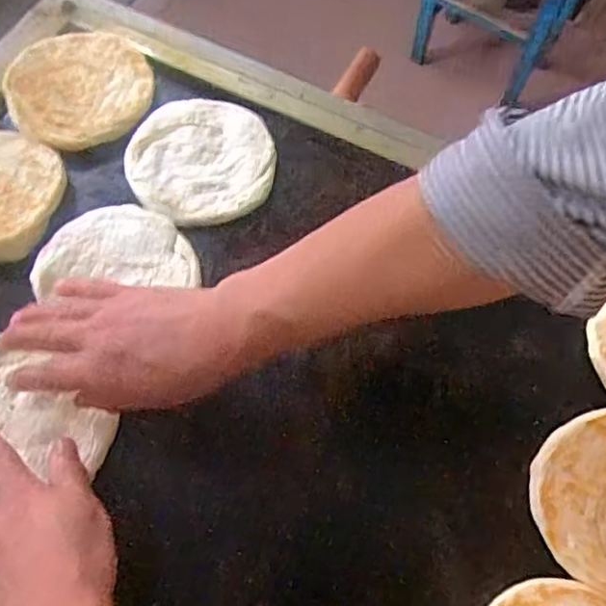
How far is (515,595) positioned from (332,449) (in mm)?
175

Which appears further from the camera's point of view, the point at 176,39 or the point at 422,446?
the point at 176,39

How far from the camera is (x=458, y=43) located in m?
1.799

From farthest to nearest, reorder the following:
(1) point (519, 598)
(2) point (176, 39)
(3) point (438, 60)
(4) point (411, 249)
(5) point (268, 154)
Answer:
(3) point (438, 60), (2) point (176, 39), (5) point (268, 154), (1) point (519, 598), (4) point (411, 249)

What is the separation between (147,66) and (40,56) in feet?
0.327

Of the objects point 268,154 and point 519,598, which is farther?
point 268,154

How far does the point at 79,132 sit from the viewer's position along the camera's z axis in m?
0.562

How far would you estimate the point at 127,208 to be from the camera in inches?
21.06

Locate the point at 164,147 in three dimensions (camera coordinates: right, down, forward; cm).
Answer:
(-12.5, -14.0, 56.4)

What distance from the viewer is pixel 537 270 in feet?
1.043

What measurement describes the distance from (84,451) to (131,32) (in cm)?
42.1

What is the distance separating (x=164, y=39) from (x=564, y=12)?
57.93 inches

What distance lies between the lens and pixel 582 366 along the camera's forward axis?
502 millimetres

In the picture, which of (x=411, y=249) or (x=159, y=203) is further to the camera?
(x=159, y=203)

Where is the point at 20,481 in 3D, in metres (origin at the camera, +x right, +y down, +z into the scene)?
(-0.170, 0.107, 0.379)

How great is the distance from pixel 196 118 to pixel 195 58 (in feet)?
0.252

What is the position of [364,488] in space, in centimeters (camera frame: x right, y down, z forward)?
(5.1, 15.3, 52.0)

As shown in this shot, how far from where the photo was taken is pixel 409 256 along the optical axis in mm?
337

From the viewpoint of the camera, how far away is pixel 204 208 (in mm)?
542

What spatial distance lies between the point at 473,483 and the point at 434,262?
254 millimetres

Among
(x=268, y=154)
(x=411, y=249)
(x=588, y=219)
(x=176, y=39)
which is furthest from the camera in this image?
(x=176, y=39)

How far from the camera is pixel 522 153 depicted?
11.93 inches

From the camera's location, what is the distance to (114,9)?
655mm
